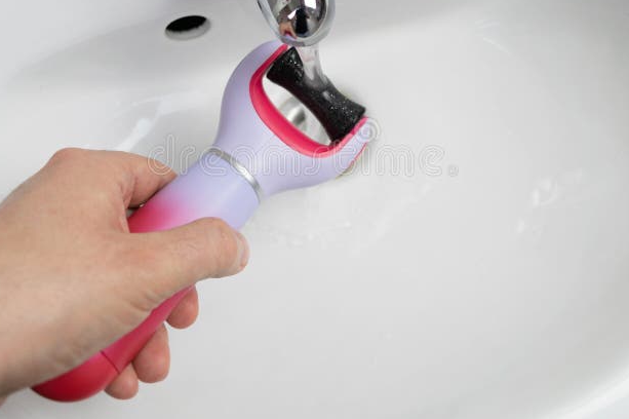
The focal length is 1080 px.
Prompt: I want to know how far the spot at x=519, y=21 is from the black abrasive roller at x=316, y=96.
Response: 10.6cm

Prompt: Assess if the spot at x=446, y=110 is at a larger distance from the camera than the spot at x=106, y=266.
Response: yes

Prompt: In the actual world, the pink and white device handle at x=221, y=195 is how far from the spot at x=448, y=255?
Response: 9.9cm

